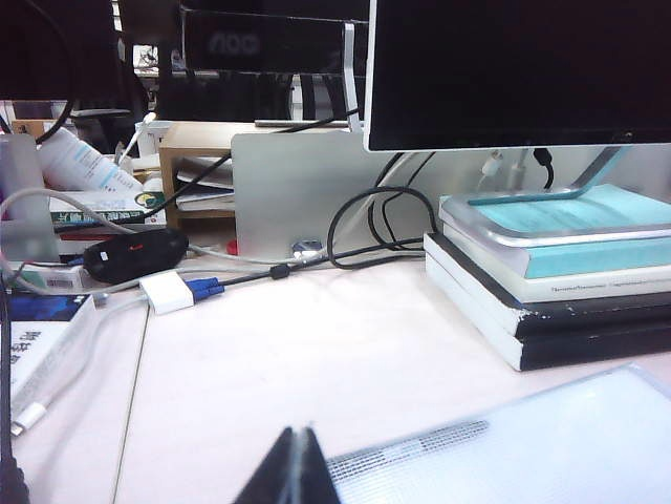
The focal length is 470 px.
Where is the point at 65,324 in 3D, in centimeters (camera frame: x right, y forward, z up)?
(-24.6, 42.2, -6.3)

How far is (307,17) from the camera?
654 millimetres

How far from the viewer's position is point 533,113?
17.24 inches

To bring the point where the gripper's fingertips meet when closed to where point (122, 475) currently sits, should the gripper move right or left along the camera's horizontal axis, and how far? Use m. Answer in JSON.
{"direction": "left", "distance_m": 0.133}

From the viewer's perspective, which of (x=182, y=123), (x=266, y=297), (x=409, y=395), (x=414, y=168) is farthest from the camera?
(x=182, y=123)

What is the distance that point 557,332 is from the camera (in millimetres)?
428

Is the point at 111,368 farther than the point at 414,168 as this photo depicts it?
No

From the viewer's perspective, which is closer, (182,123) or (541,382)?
(541,382)

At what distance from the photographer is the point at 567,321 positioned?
42.9cm

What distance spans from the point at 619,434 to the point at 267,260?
403 millimetres

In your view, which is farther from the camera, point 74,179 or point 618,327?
point 74,179

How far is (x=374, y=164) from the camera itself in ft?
1.915

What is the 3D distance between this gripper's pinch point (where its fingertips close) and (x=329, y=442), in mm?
263

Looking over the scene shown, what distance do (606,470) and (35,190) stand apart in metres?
0.555

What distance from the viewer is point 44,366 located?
37.9 centimetres

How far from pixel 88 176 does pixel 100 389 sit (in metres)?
0.336

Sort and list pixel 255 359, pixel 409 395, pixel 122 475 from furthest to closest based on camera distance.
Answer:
pixel 255 359
pixel 409 395
pixel 122 475

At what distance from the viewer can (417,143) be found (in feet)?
1.379

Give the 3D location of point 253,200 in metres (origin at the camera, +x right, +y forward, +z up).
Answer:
(-0.110, 0.573, 0.064)

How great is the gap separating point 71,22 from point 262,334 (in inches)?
16.88

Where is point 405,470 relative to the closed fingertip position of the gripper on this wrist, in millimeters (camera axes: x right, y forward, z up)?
(50, 224, -107)

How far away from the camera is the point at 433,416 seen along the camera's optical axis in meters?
0.367

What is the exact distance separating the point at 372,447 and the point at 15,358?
0.287 m

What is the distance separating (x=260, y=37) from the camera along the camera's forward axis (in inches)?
25.33

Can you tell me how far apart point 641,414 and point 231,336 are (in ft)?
1.162

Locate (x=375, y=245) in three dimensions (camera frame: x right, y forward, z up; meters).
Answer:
(0.042, 0.627, 0.011)

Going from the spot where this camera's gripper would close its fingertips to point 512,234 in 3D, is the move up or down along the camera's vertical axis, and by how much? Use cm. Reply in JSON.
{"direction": "up", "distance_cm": 5.5}
